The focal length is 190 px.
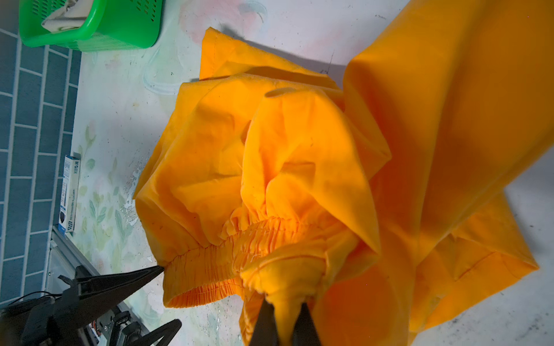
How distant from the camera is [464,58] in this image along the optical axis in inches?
5.17

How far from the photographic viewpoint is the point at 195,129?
20.6 centimetres

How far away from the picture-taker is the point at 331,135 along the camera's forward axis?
0.376 feet

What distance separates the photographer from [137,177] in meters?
0.38

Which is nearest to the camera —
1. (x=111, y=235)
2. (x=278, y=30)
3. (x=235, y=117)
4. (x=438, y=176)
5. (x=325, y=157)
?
(x=325, y=157)

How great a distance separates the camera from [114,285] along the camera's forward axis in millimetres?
196

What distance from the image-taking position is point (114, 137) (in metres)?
0.42

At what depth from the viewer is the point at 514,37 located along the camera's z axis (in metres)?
0.13

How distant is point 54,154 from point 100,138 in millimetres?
240

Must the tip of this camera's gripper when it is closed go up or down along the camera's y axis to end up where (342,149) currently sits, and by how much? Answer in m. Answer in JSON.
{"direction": "up", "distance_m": 0.066}

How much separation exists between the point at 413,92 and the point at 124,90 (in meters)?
0.51

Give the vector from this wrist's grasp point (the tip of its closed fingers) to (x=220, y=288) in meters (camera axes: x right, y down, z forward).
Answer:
(-0.067, 0.063, 0.124)

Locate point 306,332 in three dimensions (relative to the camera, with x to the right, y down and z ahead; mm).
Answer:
(8, 47, 64)

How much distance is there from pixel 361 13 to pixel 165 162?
0.25 metres

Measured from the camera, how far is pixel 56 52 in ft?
1.66

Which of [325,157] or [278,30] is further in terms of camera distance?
[278,30]

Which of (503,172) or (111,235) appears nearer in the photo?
(503,172)

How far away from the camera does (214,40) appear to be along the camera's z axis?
25.5 cm

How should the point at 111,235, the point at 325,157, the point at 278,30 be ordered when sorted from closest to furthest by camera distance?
the point at 325,157
the point at 278,30
the point at 111,235

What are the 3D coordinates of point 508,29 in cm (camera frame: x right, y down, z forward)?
(14.8, -9.3, 12.8)

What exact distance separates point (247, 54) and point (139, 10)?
223 mm

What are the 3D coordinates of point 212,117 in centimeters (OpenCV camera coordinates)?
(-7.3, -6.1, 20.5)

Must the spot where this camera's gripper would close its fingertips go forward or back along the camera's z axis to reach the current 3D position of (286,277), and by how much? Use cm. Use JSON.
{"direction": "back", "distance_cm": 2.0}

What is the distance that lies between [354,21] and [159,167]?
25.1cm

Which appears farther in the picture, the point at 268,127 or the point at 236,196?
the point at 236,196

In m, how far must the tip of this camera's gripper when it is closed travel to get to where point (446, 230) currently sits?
0.12

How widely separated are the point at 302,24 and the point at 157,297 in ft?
1.53
